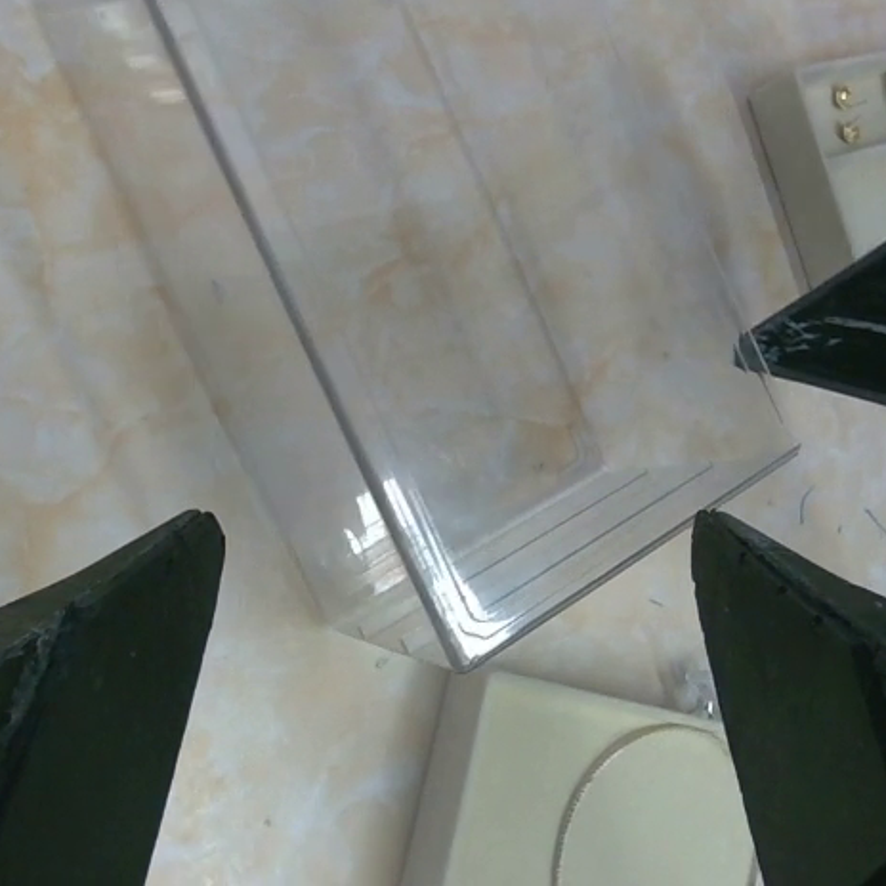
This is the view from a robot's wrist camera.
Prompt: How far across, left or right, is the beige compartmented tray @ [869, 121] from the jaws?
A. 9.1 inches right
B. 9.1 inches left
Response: A

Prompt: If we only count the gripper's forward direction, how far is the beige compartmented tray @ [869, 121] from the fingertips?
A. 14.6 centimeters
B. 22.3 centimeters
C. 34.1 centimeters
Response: C

